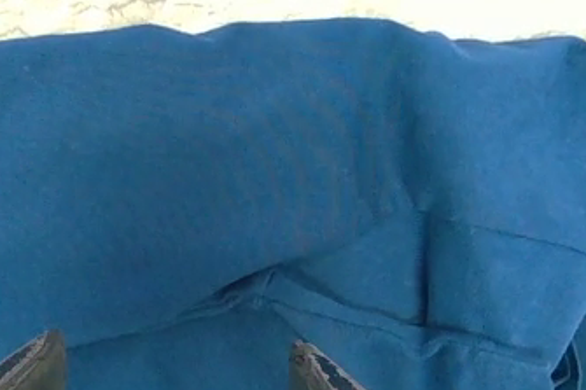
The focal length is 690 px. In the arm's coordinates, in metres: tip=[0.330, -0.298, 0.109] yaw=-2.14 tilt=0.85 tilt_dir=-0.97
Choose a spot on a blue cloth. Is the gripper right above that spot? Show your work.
Blue cloth: pixel (439, 208)
Spot straight below the gripper: (85, 301)
Error right in the image ≈ 0.128 m
Error up in the image ≈ 0.030 m
Image right, in the arm's axes = (cos(yaw), sin(yaw)) = (cos(-2.14), sin(-2.14)) = (-0.539, -0.842)
Image up, in the arm's axes = (-sin(yaw), cos(yaw)) = (0.842, -0.539)
Move = error right × image right + error up × image up = 0.128 × (-0.539, -0.842) + 0.030 × (0.842, -0.539) = (-0.044, -0.124) m
Target = tip + move = (0.330, -0.298) + (-0.044, -0.124) = (0.286, -0.422) m
Length of the move = √((-0.044)² + (-0.124)²) = 0.132 m
Lined up (within 0.02 m)? 0.132 ≥ 0.02, so no
